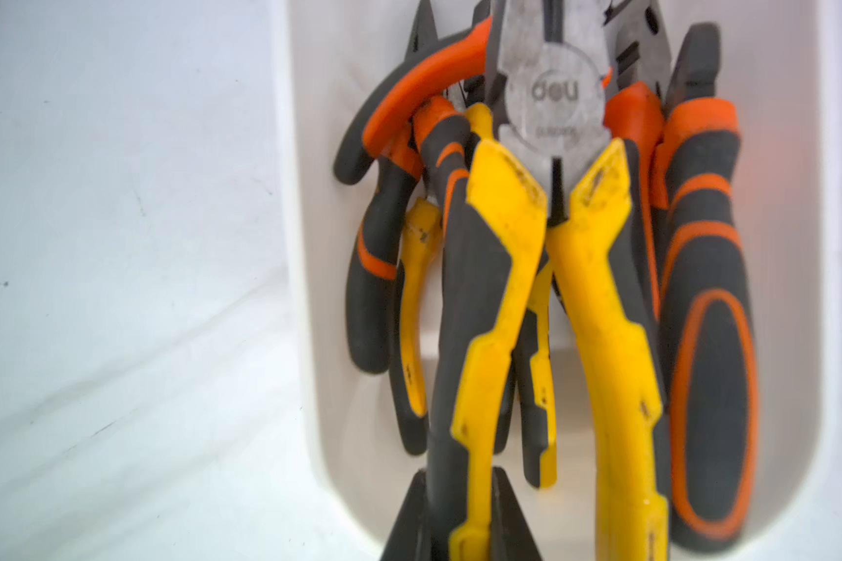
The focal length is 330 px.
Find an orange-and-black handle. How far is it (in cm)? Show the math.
Position in the image: (708, 354)
Endpoints: (690, 30), (719, 550)
Span in pixels = √((719 - 690)² + (550 - 30)²) = 521 px
Actual span ≈ 14.0 cm
Depth = focal length × actual span / span in pixels = 330 × 14.0 / 521 = 8.9 cm
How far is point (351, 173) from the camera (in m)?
0.123
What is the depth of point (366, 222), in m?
0.130
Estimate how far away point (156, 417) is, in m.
0.175
